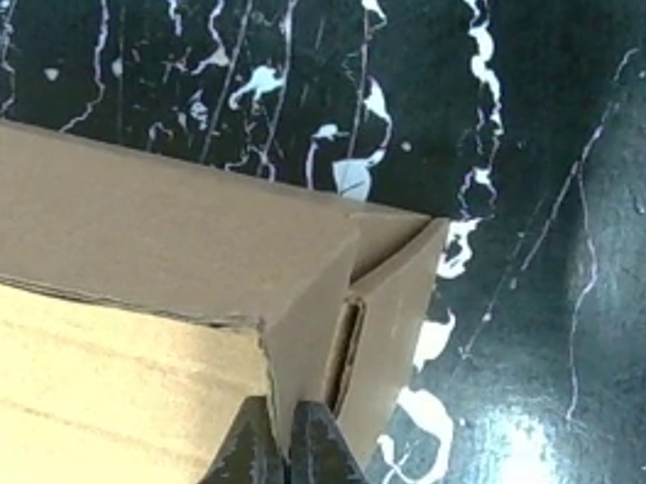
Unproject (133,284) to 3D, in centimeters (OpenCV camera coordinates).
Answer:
(-2.9, 0.7, 14.7)

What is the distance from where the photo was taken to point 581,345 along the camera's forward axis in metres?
0.333

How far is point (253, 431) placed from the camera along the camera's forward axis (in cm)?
12.5

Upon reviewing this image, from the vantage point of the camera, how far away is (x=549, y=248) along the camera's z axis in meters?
0.332

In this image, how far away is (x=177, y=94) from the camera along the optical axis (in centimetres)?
35.4

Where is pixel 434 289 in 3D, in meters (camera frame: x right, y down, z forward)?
(0.039, 0.017, 0.341)

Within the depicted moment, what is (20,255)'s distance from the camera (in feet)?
0.508

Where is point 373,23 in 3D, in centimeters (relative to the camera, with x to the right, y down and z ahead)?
(1.7, -7.5, 33.7)

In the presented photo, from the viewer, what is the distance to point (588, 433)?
335 millimetres

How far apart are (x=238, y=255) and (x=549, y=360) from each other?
0.206 metres

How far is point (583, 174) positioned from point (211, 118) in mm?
133

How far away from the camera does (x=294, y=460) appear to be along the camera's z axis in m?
0.117

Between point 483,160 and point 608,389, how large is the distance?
0.298 ft

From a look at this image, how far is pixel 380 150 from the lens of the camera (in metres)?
0.341

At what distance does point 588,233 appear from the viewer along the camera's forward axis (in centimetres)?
32.9
